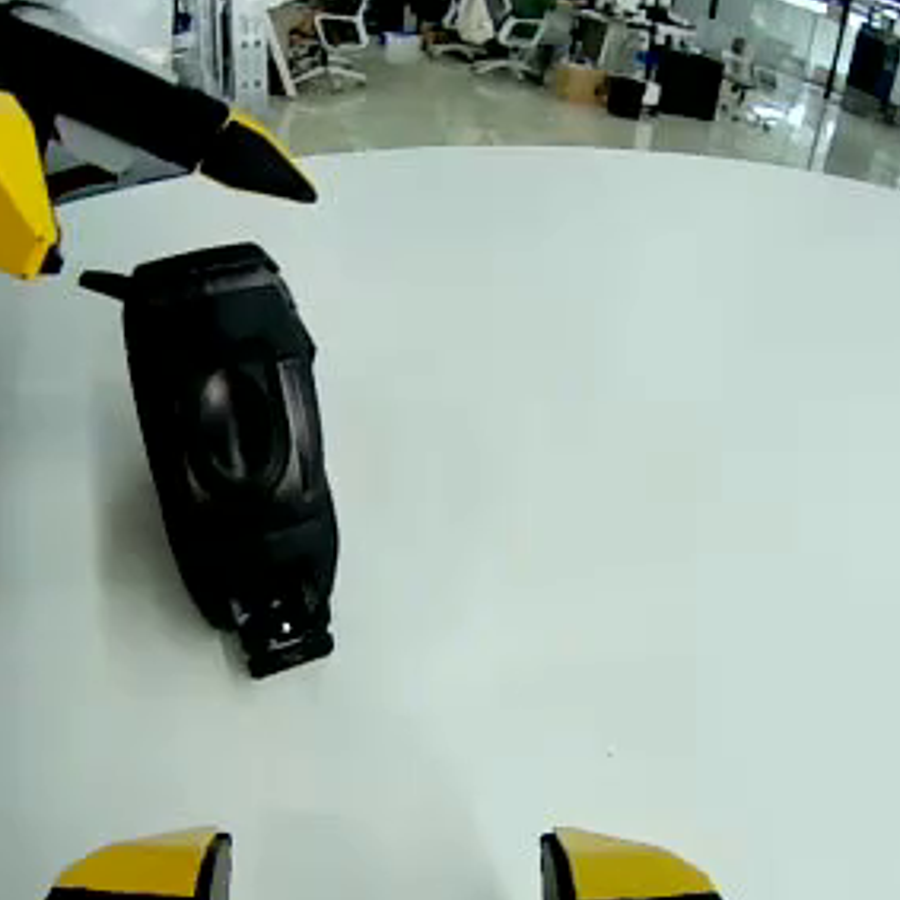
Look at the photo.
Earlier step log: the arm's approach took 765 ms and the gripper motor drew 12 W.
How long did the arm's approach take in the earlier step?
The arm's approach took 765 ms.
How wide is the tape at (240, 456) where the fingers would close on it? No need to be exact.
48 millimeters
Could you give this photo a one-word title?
Workbench
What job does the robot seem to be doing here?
It seems to be getting ready to pick up or handle the black object on the white table.
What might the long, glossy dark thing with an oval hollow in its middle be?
I can't tell for sure, but it's a black, plastic-looking device with a narrow, squared-off end and a short stub at the other.
